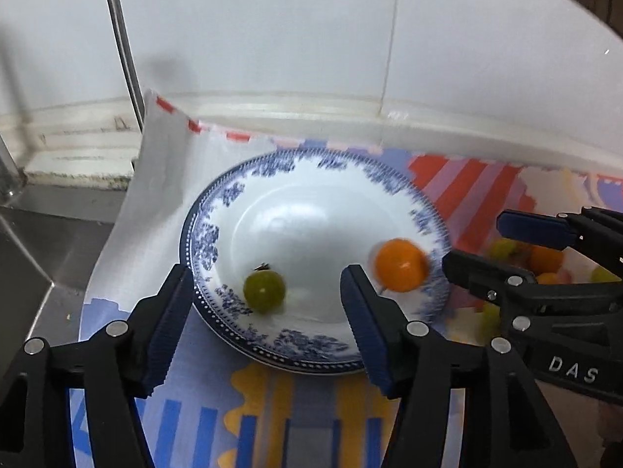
If the small green fruit at pixel (264,291) is pushed straight away from the orange fruit at pixel (401,265), which way does the small green fruit at pixel (264,291) slide in the image, left or right? Answer: left
If the small green fruit at pixel (264,291) were turned to face the orange fruit at pixel (401,265), would it be facing to the left or right in the photo? Answer: right
From which side should air be blown at the curved faucet at pixel (113,6) to move it toward the photo's middle, right or left? Answer: left
